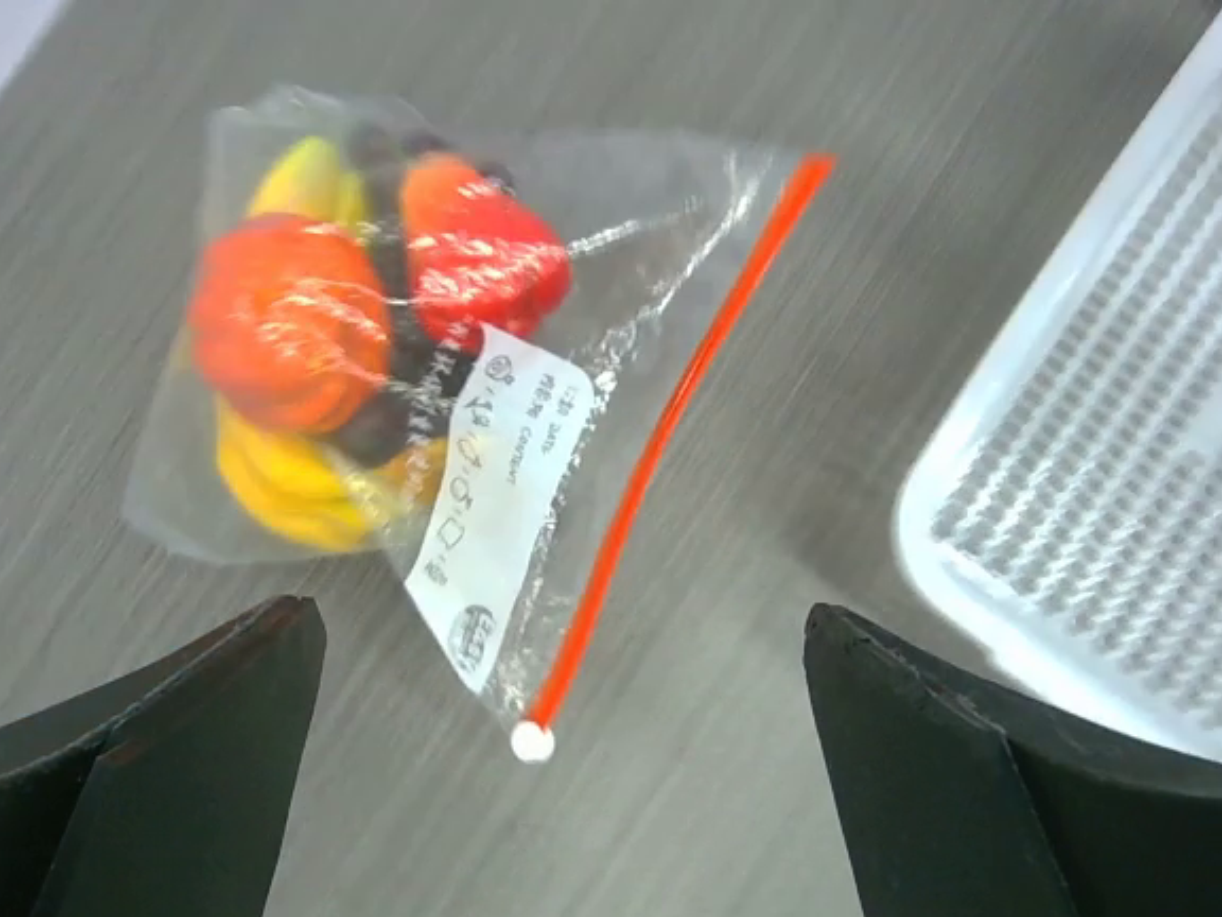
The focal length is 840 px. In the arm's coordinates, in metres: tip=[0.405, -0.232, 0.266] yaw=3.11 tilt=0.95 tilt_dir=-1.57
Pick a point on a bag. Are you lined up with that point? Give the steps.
Bag: at (556, 620)
Where the gripper would land if it went straight down: (589, 590)
Gap right in the picture ≈ -0.016 m
Gap up in the picture ≈ -0.014 m
Picture right, in the arm's axes = (cos(yaw), sin(yaw)) = (cos(3.11), sin(3.11)) = (-1.000, 0.032)
Picture up, in the arm's axes = (-sin(yaw), cos(yaw)) = (-0.032, -1.000)
Move = gap right × picture right + gap up × picture up = -0.016 × (-1.000, 0.032) + (-0.014) × (-0.032, -1.000) = (0.016, 0.013) m
New position = tip + move = (0.405, -0.232) + (0.016, 0.013) = (0.421, -0.219) m
Distance to move = √(0.016² + 0.013²) = 0.021 m
Lined up (within 0.02 m)? 0.021 ≥ 0.02, so no
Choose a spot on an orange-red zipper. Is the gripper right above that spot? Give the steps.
Orange-red zipper: at (652, 455)
Where the gripper would land if it went straight down: (589, 590)
Gap right in the picture ≈ 0.031 m
Gap up in the picture ≈ 0.065 m
Picture right, in the arm's axes = (cos(yaw), sin(yaw)) = (cos(3.11), sin(3.11)) = (-1.000, 0.032)
Picture up, in the arm's axes = (-sin(yaw), cos(yaw)) = (-0.032, -1.000)
Move = gap right × picture right + gap up × picture up = 0.031 × (-1.000, 0.032) + 0.065 × (-0.032, -1.000) = (-0.033, -0.064) m
New position = tip + move = (0.405, -0.232) + (-0.033, -0.064) = (0.372, -0.296) m
Distance to move = √((-0.033)² + (-0.064)²) = 0.072 m
Lined up (within 0.02 m)? 0.072 ≥ 0.02, so no
